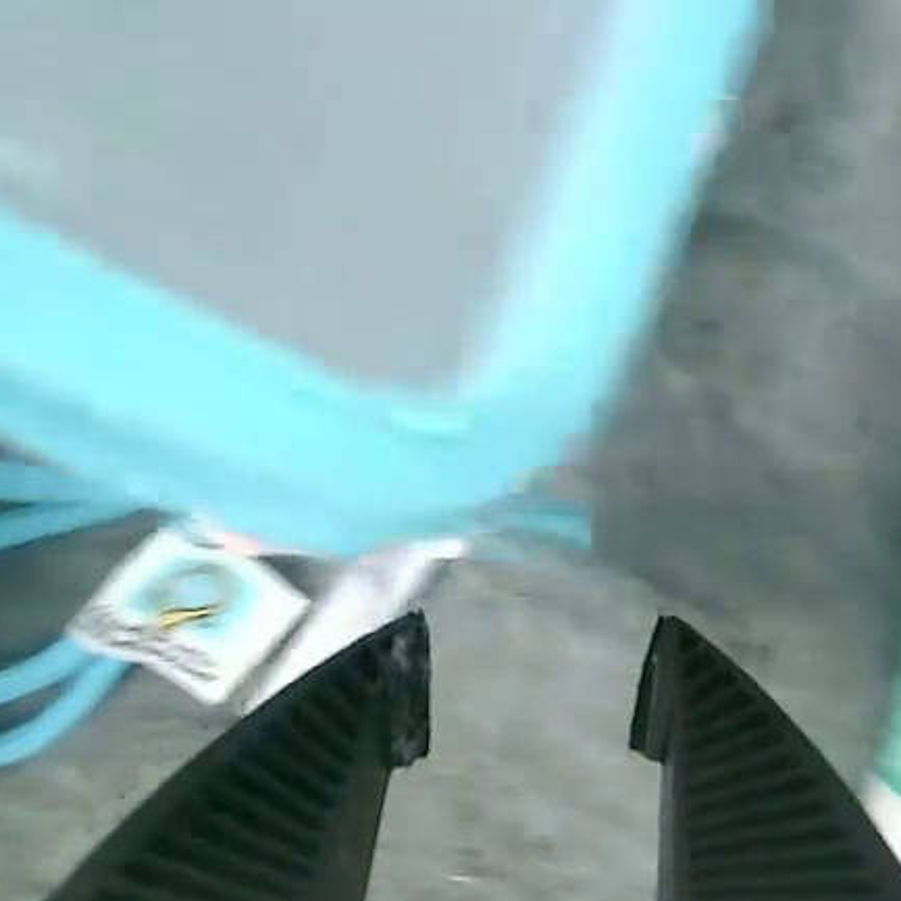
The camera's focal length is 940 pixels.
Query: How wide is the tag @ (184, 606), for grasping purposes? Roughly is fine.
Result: 3 centimeters
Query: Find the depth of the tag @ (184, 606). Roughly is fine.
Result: 16 centimeters
